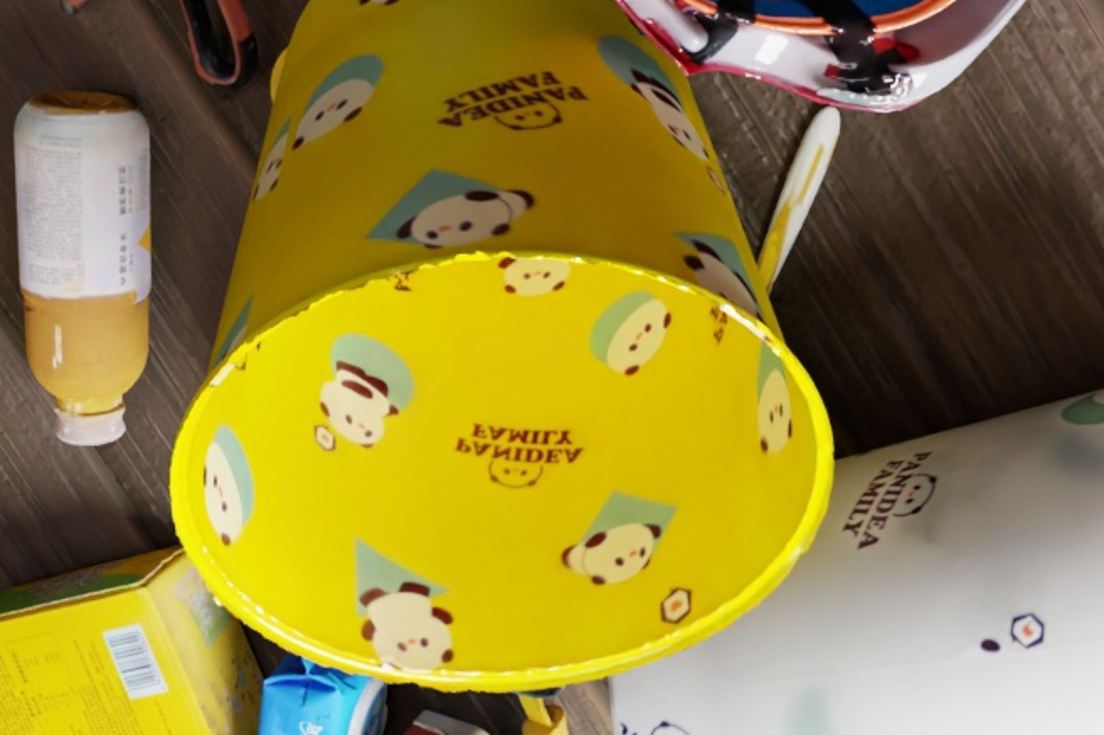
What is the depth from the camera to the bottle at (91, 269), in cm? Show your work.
Edge pixels: (80, 90), (87, 445)
True size across the line of sight ~ 19.1 cm
Size in pixels = sqrt((87 - 80)**2 + (445 - 90)**2) = 355 px
Focal length ~ 1540 px
Depth = focal length * true size / size in pixels = 1540 * 19.1 / 355 = 82.9 cm
